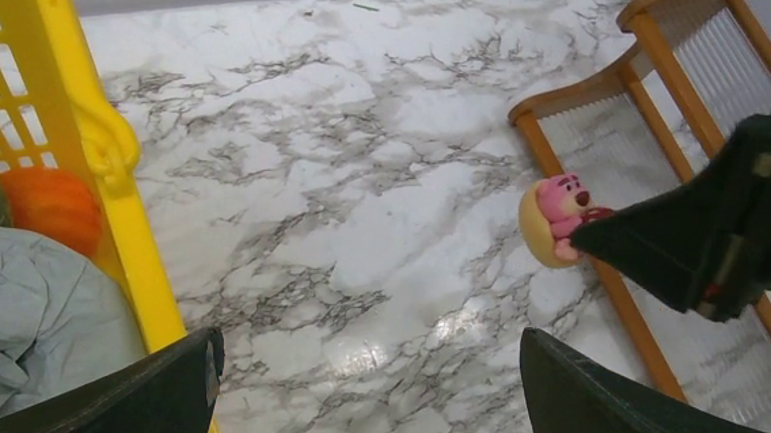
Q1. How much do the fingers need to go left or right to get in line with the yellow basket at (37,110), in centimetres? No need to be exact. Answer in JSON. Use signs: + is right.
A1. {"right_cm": -22}

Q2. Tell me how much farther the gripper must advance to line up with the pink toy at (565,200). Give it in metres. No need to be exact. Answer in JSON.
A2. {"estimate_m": 0.17}

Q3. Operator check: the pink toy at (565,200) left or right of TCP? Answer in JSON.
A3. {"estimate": "right"}

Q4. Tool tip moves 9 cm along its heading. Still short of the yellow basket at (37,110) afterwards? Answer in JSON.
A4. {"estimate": true}

